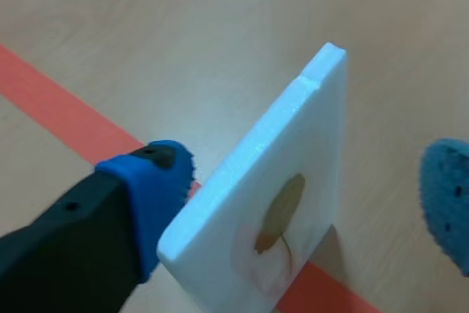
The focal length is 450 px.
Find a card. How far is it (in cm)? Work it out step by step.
Location: (267, 211)
Endpoints: (196, 301), (343, 105)
Span in the image = sqrt((343 - 196)^2 + (301 - 105)^2) = 245 px
Physical span ≈ 5.4 cm
Depth = focal length * physical span / span in the image = 450 * 5.4 / 245 = 9.9 cm
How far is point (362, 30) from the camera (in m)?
0.21
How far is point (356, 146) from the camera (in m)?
0.17
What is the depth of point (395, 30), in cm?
20.9
